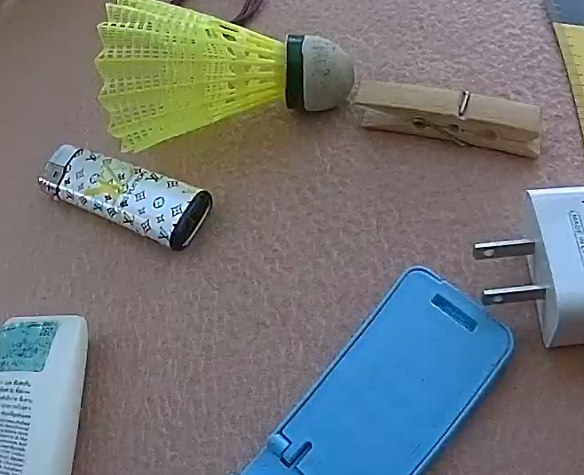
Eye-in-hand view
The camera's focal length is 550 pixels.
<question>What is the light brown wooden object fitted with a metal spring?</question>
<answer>A wooden clothespin</answer>
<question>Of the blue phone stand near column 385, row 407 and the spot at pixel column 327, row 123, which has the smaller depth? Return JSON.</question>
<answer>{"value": "blue phone stand near column 385, row 407"}</answer>
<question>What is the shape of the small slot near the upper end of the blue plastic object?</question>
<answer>The slot is a narrow rectangle.</answer>
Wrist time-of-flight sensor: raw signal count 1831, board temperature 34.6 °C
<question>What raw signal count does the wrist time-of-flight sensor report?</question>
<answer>1831 counts</answer>
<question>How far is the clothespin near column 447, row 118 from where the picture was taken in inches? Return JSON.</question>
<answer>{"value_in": 6.5}</answer>
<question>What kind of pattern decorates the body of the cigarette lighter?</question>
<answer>A repeating monogram with letters and floral symbols</answer>
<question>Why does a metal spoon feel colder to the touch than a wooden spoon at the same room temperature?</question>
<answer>Metal conducts heat away from the skin more quickly than wood does.</answer>
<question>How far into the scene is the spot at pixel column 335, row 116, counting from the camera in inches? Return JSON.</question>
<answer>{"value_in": 7.5}</answer>
